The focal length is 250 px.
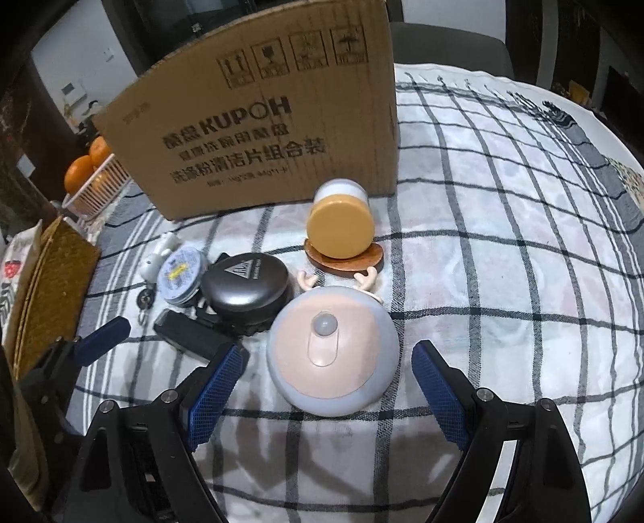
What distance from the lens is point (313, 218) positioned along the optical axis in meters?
0.137

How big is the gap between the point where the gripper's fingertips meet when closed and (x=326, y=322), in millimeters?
21

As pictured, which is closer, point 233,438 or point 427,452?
point 427,452

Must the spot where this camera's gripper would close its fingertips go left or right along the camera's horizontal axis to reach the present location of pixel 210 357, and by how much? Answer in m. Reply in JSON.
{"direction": "left", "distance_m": 0.066}

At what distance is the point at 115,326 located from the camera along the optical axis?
130 millimetres

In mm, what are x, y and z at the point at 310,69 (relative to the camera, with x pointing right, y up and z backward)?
(-8, 106, -94)

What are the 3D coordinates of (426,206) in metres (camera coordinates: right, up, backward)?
(0.079, 0.055, -0.176)

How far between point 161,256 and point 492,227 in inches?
10.90

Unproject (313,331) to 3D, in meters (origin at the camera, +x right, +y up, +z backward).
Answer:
(-0.006, -0.026, -0.115)

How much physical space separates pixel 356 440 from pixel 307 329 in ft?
0.226

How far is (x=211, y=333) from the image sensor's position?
133 millimetres

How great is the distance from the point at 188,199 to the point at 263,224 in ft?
0.260

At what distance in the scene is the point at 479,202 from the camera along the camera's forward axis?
0.554 feet

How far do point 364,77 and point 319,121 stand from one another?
0.127ft

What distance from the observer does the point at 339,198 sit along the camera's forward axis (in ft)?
0.430

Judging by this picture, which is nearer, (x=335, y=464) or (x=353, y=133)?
(x=335, y=464)

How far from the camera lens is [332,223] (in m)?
0.137

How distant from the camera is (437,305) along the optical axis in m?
0.140

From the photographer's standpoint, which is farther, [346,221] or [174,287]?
[174,287]

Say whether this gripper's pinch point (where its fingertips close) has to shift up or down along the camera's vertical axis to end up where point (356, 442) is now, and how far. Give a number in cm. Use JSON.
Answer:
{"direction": "down", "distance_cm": 5.3}

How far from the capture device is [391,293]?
15.0cm

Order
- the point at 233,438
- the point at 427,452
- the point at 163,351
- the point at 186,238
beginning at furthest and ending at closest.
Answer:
the point at 186,238, the point at 163,351, the point at 233,438, the point at 427,452

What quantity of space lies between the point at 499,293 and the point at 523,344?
0.126 feet

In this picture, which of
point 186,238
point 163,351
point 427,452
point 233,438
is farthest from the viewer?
point 186,238

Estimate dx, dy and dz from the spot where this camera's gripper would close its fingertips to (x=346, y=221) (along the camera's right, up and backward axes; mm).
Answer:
(11, 67, -6)

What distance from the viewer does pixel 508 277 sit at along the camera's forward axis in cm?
13.7

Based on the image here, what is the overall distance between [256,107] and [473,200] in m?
0.175
